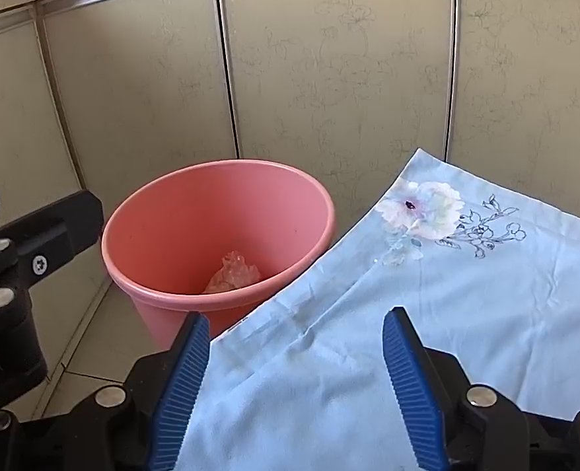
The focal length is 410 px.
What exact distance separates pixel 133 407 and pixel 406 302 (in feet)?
0.792

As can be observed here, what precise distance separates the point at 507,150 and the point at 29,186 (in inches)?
36.13

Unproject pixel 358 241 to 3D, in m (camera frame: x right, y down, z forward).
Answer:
(0.057, 0.005, 0.338)

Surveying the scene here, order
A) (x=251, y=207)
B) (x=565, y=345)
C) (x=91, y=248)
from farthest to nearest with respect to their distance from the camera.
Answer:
(x=91, y=248)
(x=251, y=207)
(x=565, y=345)

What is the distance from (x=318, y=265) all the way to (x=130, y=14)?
59.0 cm

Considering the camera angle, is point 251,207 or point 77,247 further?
point 251,207

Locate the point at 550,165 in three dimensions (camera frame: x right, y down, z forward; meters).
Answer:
(0.531, -0.136, 0.698)

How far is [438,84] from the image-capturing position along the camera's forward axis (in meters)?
0.637

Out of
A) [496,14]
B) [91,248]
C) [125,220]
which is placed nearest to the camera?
[125,220]

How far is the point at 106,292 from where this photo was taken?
3.159 feet

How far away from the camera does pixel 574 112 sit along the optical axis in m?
0.623

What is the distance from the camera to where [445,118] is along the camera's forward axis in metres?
0.674

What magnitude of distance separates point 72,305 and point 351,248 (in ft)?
2.428

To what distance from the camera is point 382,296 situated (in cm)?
29.2

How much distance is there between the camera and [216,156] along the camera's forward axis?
0.768 m

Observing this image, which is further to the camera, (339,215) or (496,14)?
(339,215)

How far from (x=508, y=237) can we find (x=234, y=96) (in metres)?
0.531

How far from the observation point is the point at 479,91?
634 mm

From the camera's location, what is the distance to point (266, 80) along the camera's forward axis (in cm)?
66.7

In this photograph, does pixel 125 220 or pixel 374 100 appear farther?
pixel 374 100

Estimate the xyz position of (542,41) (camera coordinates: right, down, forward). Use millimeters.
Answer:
(447, -335, 557)

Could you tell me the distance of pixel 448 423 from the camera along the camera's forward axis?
0.070m

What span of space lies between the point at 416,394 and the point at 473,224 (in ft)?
0.986
